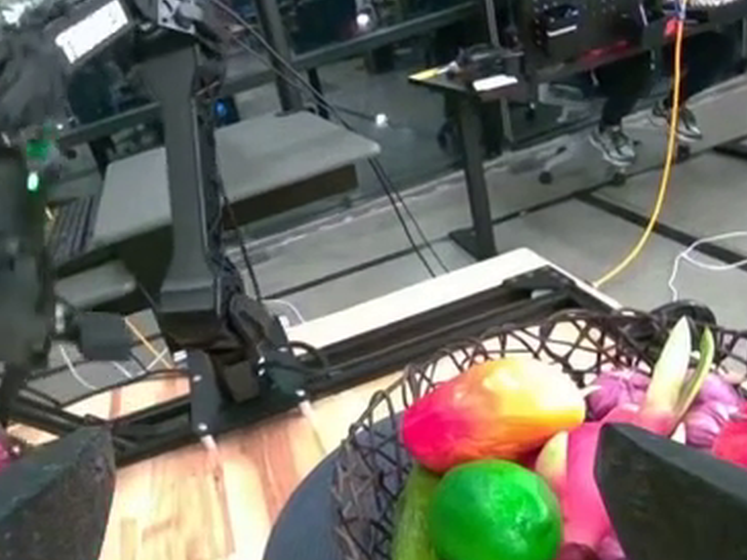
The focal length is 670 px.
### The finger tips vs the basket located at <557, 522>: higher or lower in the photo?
higher

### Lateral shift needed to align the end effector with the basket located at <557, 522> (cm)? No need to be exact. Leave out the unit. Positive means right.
+12

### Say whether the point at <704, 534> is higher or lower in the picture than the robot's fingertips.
lower

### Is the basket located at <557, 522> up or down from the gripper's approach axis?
down

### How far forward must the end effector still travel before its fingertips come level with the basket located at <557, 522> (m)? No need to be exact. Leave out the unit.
0.19

